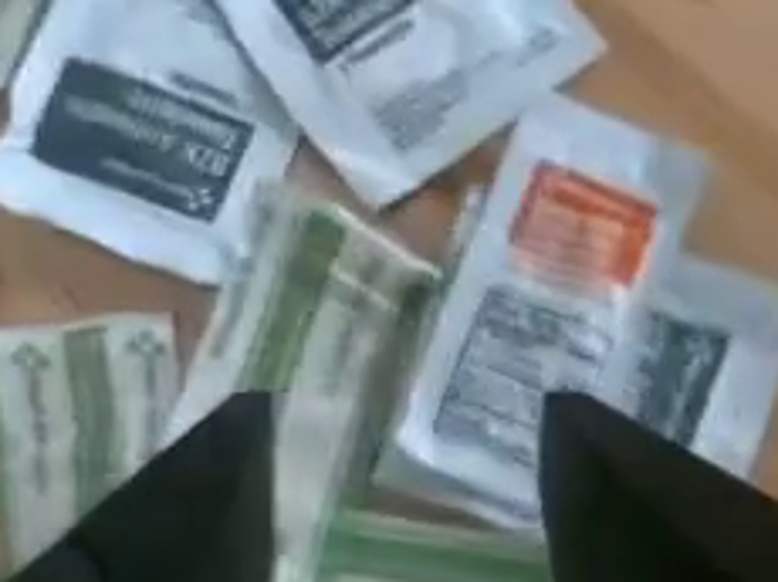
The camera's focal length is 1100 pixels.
Distance, the small packet near <414, 35> to the orange label near <586, 228>, in cm? Just the number. Answer: 4.5
From this photo, how wide is the orange label near <586, 228>, in cm? Just the number. Answer: 2.0
Estimate how far from the lens the small packet near <414, 35> is. I need it in cm. Just the number. Answer: 18.9
